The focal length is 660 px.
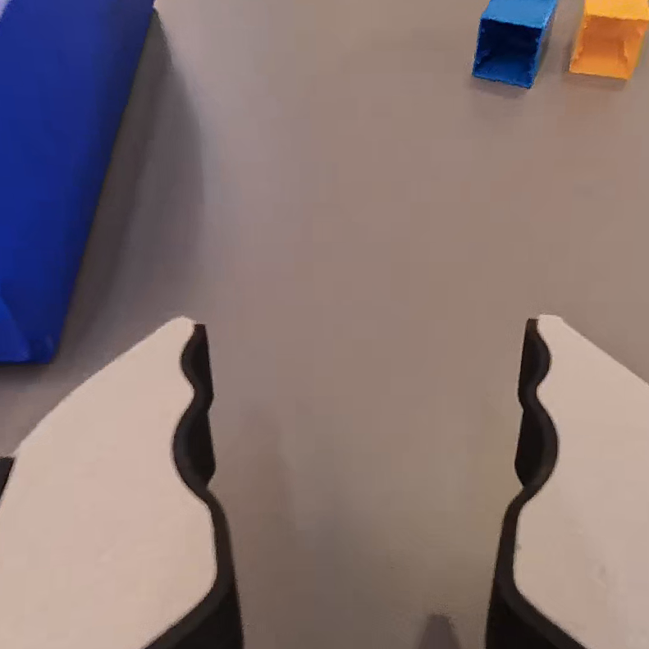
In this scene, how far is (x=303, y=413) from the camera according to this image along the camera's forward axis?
22.3 centimetres

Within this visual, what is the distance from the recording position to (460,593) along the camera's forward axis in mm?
180

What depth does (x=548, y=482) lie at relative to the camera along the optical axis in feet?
0.269

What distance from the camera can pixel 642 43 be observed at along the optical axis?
1.193 ft
